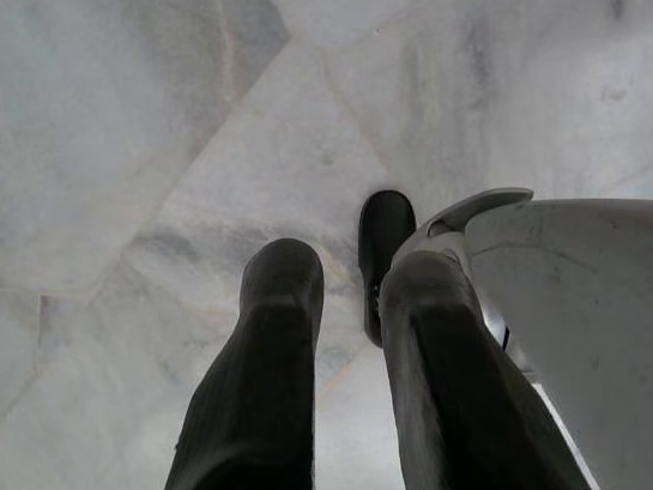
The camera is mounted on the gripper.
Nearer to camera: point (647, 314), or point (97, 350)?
point (647, 314)
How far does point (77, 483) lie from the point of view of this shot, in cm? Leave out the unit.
67.9
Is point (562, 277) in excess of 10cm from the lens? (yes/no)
yes
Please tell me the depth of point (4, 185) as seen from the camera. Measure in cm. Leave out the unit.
63.9
